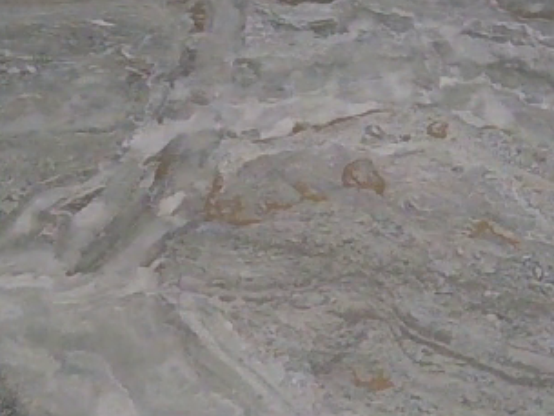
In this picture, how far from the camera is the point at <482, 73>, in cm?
26.7
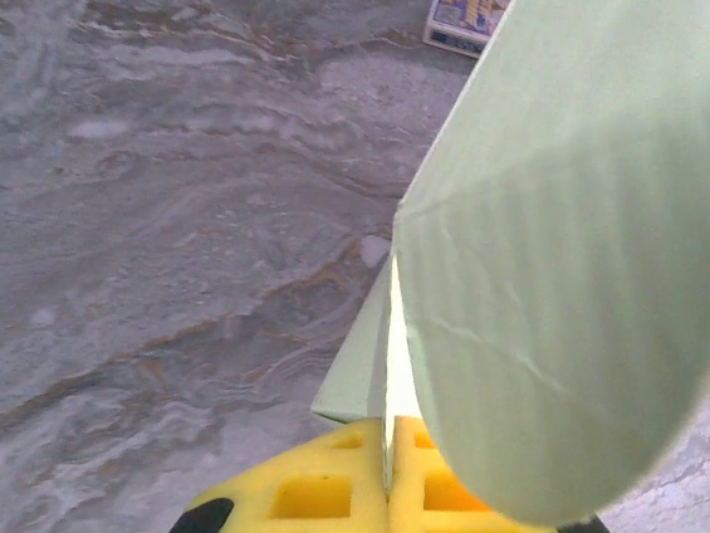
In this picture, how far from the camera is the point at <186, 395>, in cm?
25.5
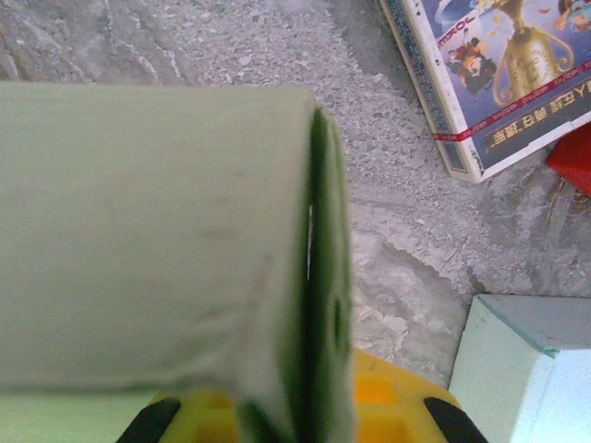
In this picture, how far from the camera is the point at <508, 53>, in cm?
11.3
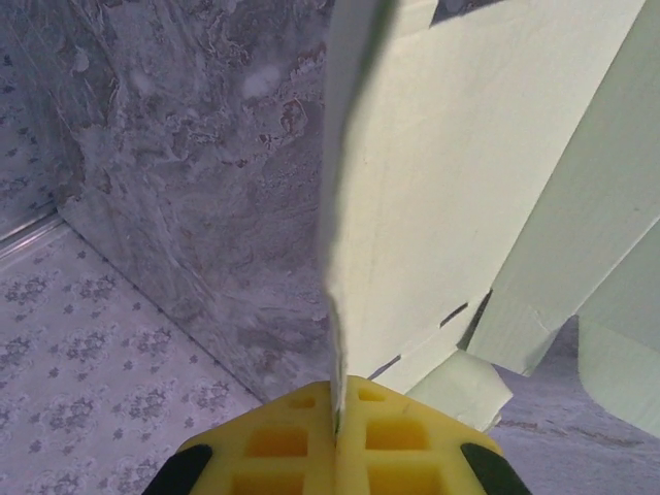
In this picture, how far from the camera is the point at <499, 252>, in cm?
17.0
